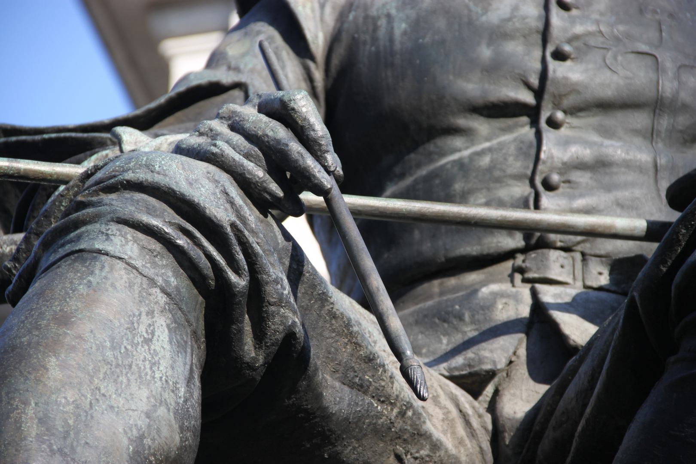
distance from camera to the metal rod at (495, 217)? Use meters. That's 1.7 metres.
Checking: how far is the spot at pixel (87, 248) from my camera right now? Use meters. Approximately 1.3 metres.
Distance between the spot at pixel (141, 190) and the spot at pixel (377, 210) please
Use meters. Around 0.4 metres.
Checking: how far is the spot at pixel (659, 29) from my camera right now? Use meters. Around 2.1 metres.
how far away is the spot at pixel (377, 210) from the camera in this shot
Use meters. I'd estimate 1.7 metres.
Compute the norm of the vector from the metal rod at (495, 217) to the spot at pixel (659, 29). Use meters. Around 0.6 metres.
